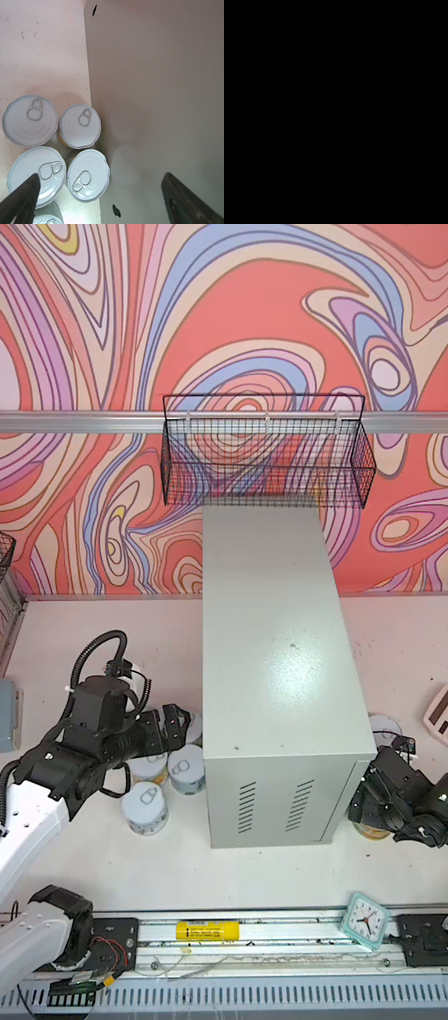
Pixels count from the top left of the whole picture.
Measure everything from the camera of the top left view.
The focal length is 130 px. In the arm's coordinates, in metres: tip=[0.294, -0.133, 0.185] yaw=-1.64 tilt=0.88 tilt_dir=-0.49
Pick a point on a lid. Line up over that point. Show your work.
Lid: at (26, 166)
Going straight down, the gripper lands at: (65, 168)
Gap right in the picture ≈ -0.053 m
Gap up in the picture ≈ 0.005 m
Picture right, in the arm's axes = (cos(yaw), sin(yaw)) = (cos(-1.64), sin(-1.64)) = (-0.069, -0.998)
Picture up, in the arm's axes = (-sin(yaw), cos(yaw)) = (0.998, -0.069)
Move = gap right * picture right + gap up * picture up = -0.053 * (-0.069, -0.998) + 0.005 * (0.998, -0.069) = (0.009, 0.053) m
Goal = tip + move = (0.294, -0.133) + (0.009, 0.053) = (0.303, -0.080) m
Length of the move = sqrt(0.009^2 + 0.053^2) = 0.054 m
Lined up to begin with (within 0.02 m)? 0.054 >= 0.02, so no
